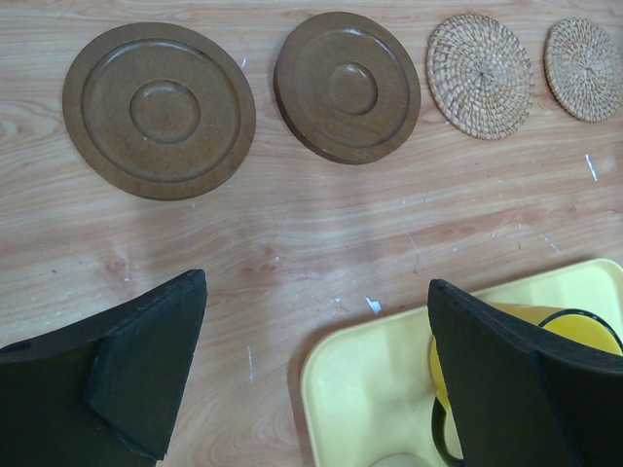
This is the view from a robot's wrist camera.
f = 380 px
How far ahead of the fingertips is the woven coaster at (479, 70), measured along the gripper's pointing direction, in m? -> 0.225 metres.
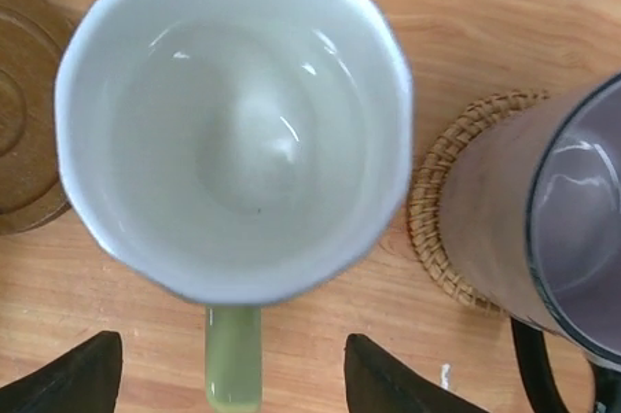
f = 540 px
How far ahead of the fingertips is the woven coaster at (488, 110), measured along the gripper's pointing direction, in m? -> 0.122 metres.
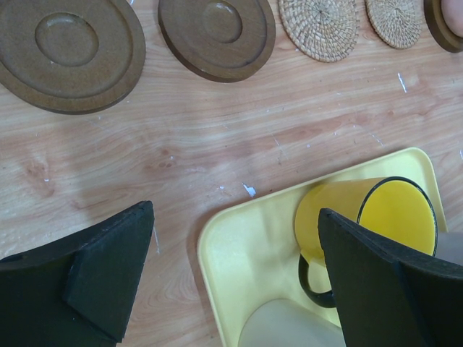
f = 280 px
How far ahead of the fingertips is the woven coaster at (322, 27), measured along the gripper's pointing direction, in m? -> 0.238 metres.
